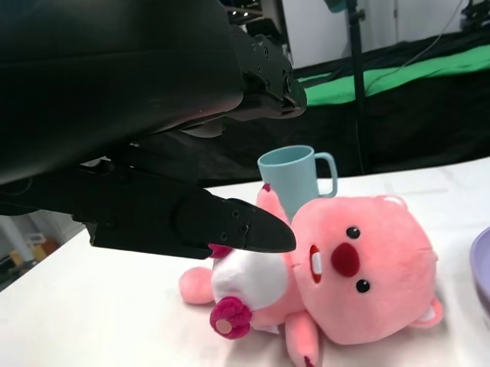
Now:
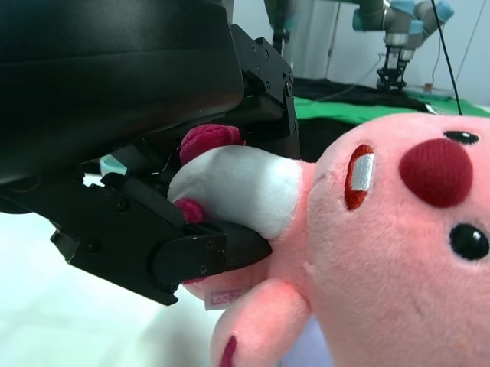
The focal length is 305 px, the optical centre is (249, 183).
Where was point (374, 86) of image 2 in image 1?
[460, 29]
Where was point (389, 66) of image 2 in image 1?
[474, 2]
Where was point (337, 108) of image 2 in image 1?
[428, 65]
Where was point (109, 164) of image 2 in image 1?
[267, 163]
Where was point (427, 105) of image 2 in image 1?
out of view
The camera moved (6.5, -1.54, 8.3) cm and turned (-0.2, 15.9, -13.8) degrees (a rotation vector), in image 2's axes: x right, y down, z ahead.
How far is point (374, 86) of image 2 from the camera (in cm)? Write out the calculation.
In image 1: (460, 29)
Lens distortion: small
Without the rotation = (460, 29) rotated by (0.2, -15.9, 13.8) degrees = (378, 88)
Parallax in x = 378 − 374 = 4 px, too small to triangulate
Depth by eye ≈ 125.7 cm
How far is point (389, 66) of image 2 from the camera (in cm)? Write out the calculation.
In image 1: (474, 2)
Lens distortion: small
Without the rotation = (474, 2) rotated by (0.2, -15.9, 13.8) degrees = (393, 69)
Parallax in x = 393 − 389 = 4 px, too small to triangulate
Depth by eye ≈ 114.8 cm
